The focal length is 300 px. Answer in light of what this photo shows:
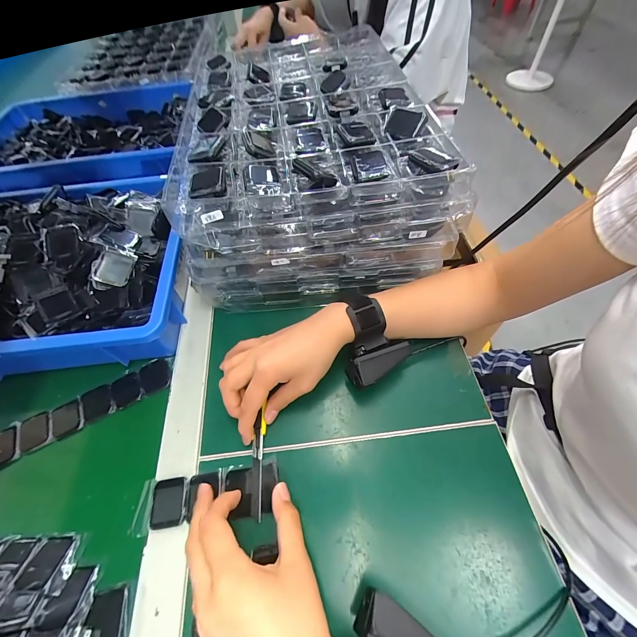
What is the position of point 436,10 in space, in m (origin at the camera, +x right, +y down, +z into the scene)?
(0.213, -0.556, 0.545)

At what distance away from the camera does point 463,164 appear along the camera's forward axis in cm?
30.1

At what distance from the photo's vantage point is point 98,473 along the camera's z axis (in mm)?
311

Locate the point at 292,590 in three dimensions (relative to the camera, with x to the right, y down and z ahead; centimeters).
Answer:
(-1.7, 17.7, 19.6)

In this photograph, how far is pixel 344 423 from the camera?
31.4cm

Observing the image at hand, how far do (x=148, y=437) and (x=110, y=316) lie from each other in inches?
5.44

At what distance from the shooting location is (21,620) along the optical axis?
0.23 metres

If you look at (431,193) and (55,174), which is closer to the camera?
(431,193)

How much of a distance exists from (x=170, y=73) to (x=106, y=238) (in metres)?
0.56

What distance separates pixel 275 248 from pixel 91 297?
208 millimetres

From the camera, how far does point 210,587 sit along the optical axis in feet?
0.62

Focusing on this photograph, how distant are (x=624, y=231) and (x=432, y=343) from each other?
0.18 m

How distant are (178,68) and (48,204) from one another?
0.51 metres

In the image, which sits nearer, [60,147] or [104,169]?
[104,169]

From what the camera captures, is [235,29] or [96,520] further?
[235,29]

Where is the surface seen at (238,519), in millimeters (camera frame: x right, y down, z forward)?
(-72, 181, 273)

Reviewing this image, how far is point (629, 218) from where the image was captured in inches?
8.88

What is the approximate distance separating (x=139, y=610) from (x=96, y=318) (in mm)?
264

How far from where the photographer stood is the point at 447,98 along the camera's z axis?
75.3 cm

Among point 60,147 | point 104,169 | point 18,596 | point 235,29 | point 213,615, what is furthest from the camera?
point 235,29

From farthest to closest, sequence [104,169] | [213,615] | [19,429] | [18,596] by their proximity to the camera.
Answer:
[104,169], [19,429], [18,596], [213,615]

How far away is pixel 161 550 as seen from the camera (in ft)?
0.87

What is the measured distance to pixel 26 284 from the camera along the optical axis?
1.068ft
